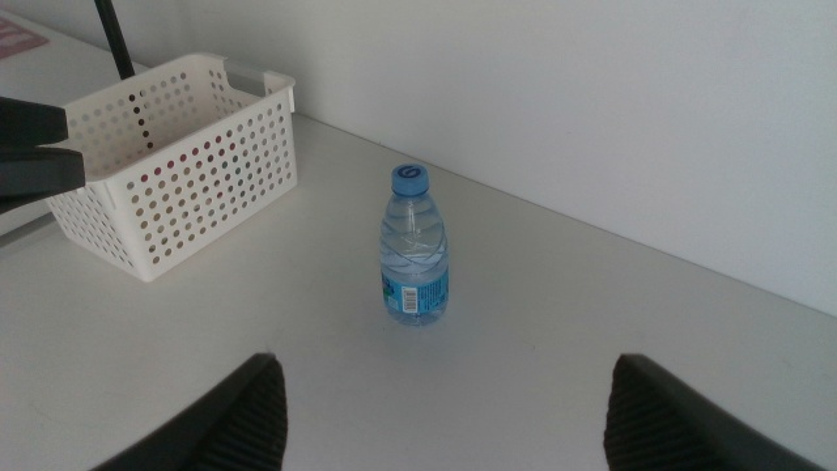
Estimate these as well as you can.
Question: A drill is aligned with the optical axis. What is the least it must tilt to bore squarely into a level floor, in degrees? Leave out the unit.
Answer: 52

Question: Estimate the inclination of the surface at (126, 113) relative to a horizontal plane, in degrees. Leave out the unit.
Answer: 87

